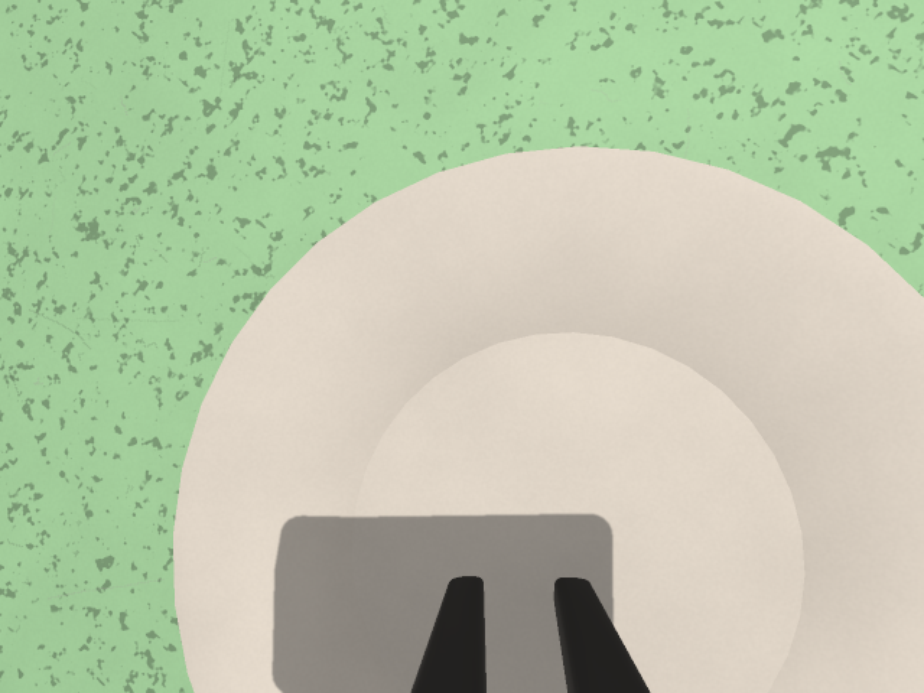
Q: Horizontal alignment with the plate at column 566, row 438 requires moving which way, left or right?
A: Right.
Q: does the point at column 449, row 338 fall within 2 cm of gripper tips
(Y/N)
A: N.
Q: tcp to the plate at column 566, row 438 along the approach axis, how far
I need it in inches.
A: Around 0.7 in.
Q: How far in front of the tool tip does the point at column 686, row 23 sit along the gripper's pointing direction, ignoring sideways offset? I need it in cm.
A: Around 5.1 cm.
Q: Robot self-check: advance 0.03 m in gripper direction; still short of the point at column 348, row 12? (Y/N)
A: Y.
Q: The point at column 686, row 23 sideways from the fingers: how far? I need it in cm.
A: Right 3.5 cm.
